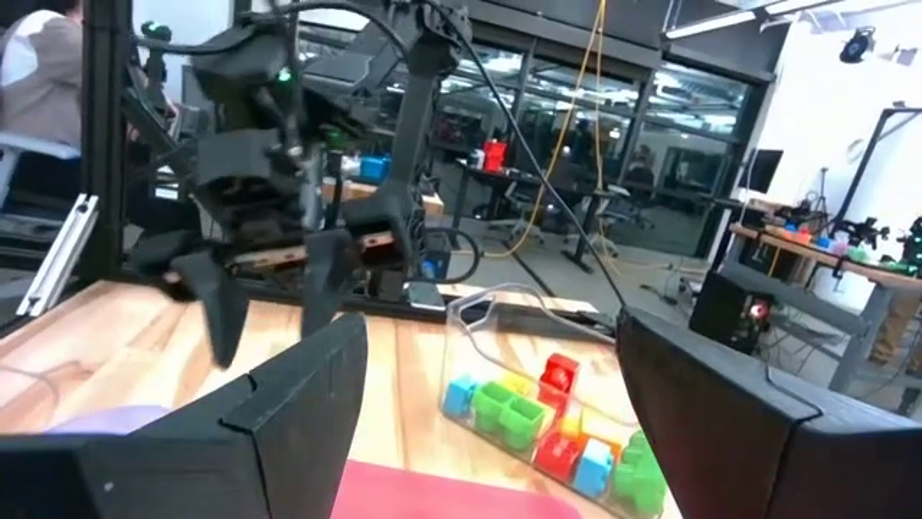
Input: is the gripper right of the bricks at column 555, row 456
A) Yes
B) No
Output: B) No
Input: remaining end effector advance to the bricks at column 555, row 456?
A) 31 inches
B) 17 inches
C) 58 inches
D) 9 inches
Output: D) 9 inches
Input: My camera shows the bricks at column 555, row 456; should I move up or down in this frame to point straight at it?
A) up
B) down
Output: B) down
